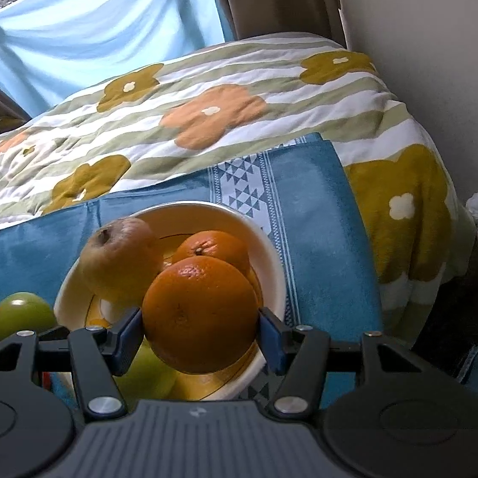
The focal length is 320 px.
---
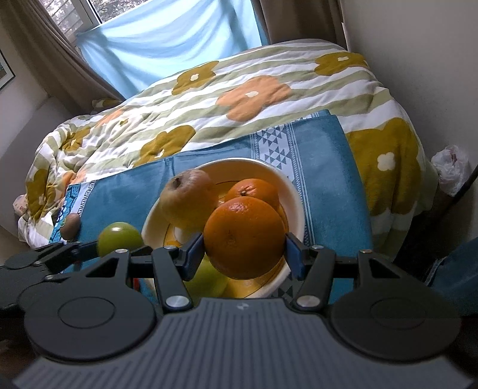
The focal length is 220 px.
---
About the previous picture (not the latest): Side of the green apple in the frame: left.
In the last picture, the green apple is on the left.
